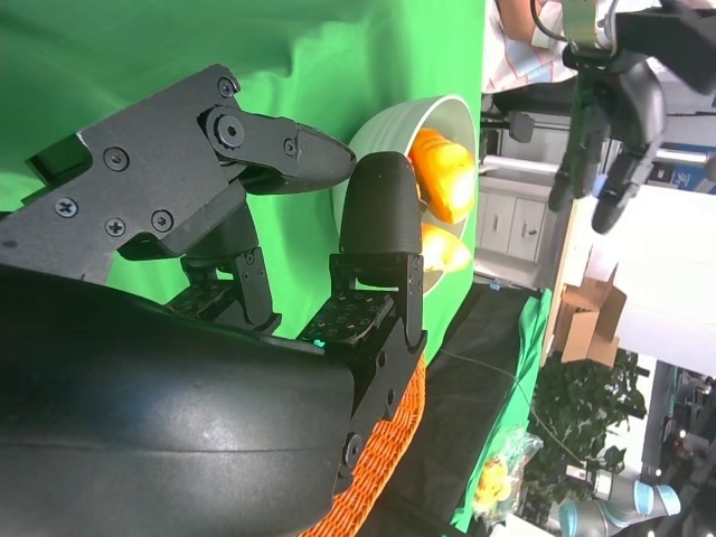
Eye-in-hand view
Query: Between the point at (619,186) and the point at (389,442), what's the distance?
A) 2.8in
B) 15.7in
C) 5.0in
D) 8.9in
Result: B
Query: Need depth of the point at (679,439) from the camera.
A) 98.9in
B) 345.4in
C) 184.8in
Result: C
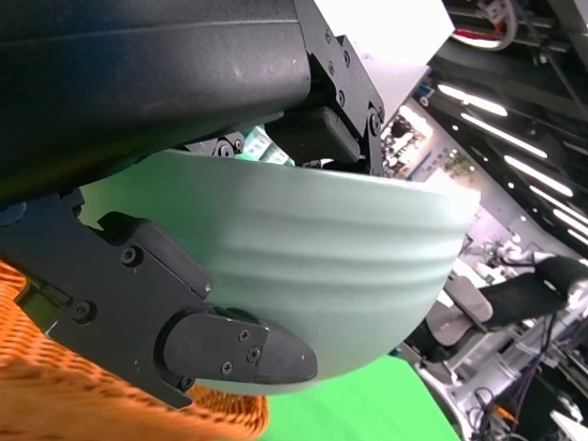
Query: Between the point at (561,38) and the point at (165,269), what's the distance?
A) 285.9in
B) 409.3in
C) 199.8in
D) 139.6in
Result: C
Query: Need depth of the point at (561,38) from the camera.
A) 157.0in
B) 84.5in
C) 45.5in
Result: A
